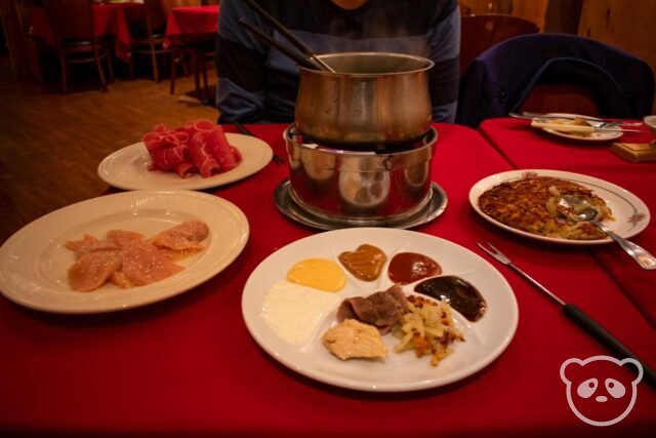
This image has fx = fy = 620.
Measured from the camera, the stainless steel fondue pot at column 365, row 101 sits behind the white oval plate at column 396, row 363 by 13.4 cm.
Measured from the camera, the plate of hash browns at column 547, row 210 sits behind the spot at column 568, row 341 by 18.7 cm.
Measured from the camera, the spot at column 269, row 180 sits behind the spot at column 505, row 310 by 31.6 cm.
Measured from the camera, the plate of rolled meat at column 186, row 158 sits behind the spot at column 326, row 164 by 19.0 cm.
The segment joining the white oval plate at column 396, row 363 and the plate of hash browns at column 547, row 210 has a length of 33.8 cm.
